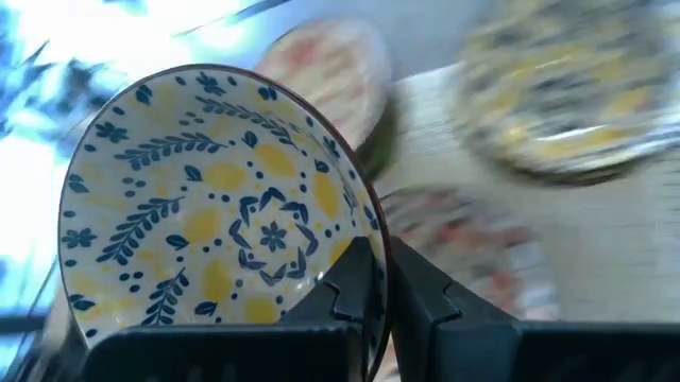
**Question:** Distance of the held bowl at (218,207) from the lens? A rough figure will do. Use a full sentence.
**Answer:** The held bowl at (218,207) appears at a camera distance of 158 mm.

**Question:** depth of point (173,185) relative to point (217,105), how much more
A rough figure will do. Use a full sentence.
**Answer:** The range offset of point (173,185) beyond point (217,105) is 27 mm.

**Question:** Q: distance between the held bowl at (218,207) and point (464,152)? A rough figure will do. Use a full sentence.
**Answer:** As the crow flies, the held bowl at (218,207) to point (464,152) is 342 mm.

